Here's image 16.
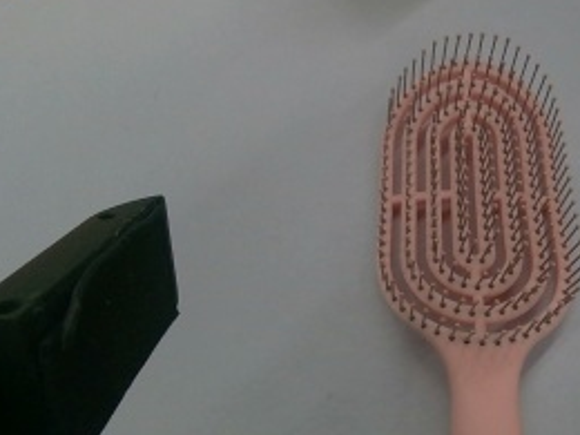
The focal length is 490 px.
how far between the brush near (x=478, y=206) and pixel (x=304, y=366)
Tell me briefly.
About 91 millimeters apart.
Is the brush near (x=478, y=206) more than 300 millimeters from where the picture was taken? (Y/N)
N
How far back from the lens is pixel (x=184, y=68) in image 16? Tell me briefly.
Somewhere near 266 millimeters.
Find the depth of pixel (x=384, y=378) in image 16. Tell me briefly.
Somewhere near 174 millimeters.
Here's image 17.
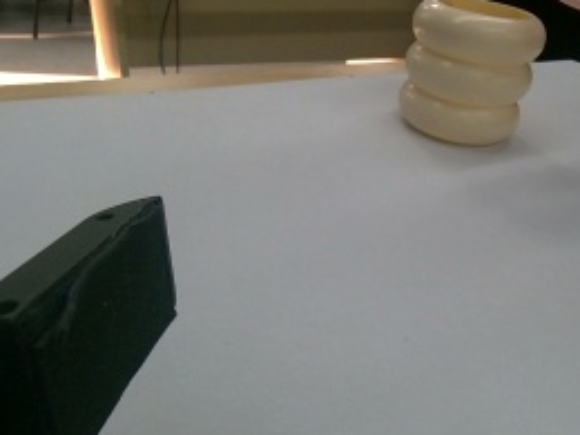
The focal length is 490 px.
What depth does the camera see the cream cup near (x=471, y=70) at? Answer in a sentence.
I'd say 345 millimeters.
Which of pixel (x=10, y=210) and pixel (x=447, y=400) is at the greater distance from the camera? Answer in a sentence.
My answer is pixel (x=10, y=210).
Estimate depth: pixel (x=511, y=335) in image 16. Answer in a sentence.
It's roughly 150 millimeters from the lens.
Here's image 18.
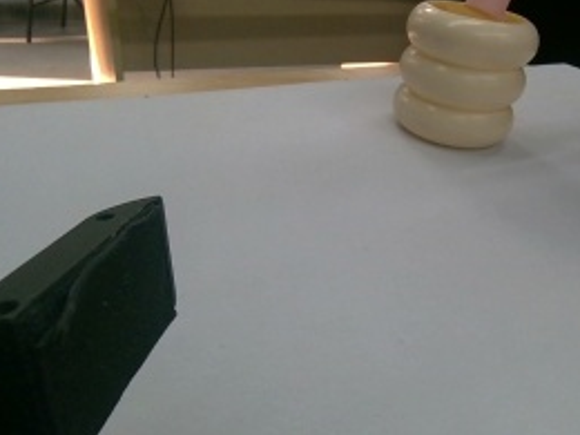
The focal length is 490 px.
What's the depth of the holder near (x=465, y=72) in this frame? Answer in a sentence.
It's 347 millimeters away.
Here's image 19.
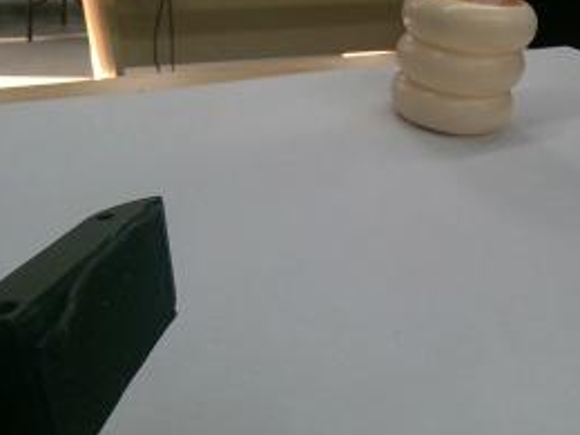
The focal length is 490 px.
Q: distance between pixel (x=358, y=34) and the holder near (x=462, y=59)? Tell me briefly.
Straight line: 1492 millimeters.
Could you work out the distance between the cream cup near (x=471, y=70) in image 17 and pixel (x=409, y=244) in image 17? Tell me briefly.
~165 millimeters
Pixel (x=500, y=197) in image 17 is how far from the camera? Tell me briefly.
About 315 millimeters from the camera.
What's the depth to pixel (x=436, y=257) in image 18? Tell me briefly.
Estimated at 258 millimeters.
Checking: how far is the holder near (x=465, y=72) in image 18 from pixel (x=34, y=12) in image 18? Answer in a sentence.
That's roughly 3486 millimeters.
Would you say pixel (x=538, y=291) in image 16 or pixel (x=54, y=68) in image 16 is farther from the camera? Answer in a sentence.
I think pixel (x=54, y=68) in image 16.
